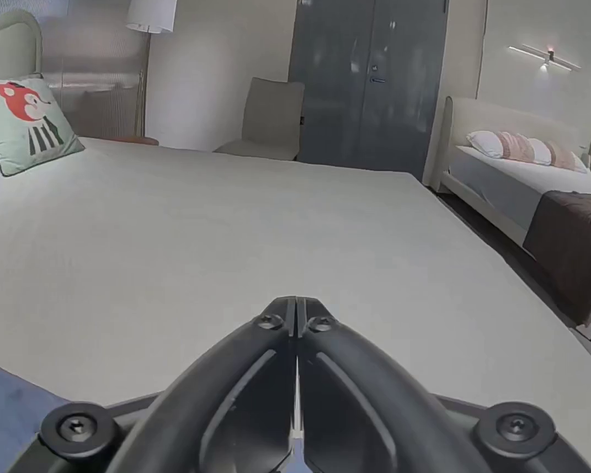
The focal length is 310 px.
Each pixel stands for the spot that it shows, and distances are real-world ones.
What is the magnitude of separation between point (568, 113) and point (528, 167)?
1695mm

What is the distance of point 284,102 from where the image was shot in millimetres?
1854

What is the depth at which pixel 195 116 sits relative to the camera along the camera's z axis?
2.631 metres

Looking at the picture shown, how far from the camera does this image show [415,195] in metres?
1.088

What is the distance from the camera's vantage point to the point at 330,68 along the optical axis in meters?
2.486

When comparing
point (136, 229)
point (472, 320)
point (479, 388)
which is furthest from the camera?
point (136, 229)

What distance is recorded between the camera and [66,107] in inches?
60.87

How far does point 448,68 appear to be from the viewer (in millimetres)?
2455

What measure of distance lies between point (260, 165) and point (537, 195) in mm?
1568

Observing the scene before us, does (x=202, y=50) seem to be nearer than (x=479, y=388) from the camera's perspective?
No

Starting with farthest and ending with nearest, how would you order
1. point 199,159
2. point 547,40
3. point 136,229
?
point 547,40, point 199,159, point 136,229

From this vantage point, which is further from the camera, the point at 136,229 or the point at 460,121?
the point at 460,121

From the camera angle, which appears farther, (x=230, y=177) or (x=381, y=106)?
(x=381, y=106)

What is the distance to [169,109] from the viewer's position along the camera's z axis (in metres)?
2.584

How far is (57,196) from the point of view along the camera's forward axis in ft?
2.306

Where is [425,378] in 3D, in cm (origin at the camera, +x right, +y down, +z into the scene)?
(17.0, 20.1, 38.4)

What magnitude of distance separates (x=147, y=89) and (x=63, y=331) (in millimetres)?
2802

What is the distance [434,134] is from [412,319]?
2792mm

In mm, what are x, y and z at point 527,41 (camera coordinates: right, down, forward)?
(2483, -1886, 2224)

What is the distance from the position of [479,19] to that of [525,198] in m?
2.016

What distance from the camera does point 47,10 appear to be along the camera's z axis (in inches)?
41.75

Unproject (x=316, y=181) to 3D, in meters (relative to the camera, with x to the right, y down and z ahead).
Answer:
(0.075, -0.195, 1.104)

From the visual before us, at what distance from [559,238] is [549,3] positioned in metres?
2.967
